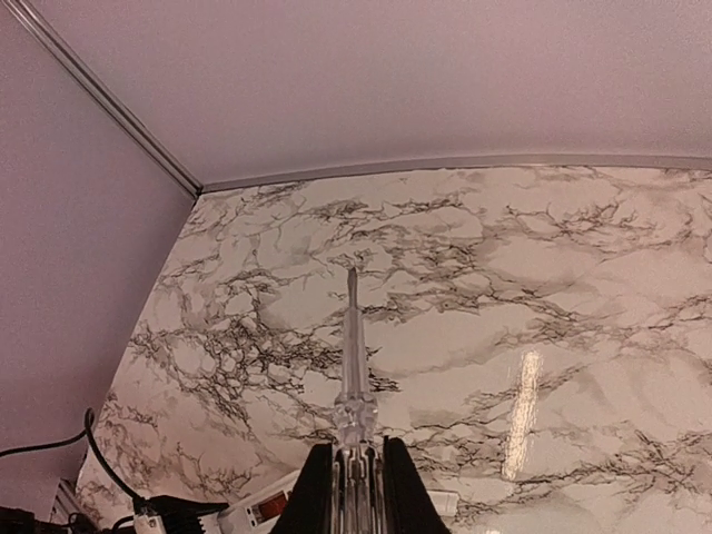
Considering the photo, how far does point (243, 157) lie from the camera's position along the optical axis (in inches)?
28.64

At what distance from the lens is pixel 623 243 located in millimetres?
365

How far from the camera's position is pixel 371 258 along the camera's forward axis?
51.2cm

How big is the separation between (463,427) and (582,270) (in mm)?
216

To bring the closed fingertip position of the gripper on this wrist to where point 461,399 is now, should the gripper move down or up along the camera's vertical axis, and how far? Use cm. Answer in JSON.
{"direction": "down", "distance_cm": 8.8}

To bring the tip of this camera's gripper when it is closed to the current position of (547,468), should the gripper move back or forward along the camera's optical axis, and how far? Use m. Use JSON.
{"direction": "forward", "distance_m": 0.197}

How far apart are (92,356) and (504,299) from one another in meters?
0.751

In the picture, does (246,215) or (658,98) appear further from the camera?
(246,215)

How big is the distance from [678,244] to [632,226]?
0.206 feet

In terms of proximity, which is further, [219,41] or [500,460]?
[219,41]

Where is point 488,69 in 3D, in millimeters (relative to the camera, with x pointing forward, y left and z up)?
(413, -176, 241)

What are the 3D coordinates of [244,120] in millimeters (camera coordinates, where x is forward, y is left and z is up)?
(629, 182, 253)

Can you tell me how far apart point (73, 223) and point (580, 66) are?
869 mm

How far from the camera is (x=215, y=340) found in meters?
0.556

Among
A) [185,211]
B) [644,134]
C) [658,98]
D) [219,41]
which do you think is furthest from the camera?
[185,211]

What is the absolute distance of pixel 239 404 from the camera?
47.6 centimetres

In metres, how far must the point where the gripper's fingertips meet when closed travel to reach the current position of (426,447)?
0.303

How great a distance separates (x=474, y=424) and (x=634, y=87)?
43.8 cm

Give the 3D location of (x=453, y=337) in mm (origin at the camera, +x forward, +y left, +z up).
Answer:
(406, -116, -80)

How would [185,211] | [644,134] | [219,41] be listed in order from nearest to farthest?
[644,134], [219,41], [185,211]

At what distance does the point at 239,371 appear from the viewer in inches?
19.95

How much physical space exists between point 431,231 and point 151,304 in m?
0.542

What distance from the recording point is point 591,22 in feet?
1.001

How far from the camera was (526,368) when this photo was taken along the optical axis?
1.156 ft

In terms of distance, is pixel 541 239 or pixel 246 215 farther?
pixel 246 215

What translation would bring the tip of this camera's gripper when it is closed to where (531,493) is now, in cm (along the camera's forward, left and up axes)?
(19.2, -16.9, -16.2)

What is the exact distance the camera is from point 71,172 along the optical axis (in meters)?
0.606
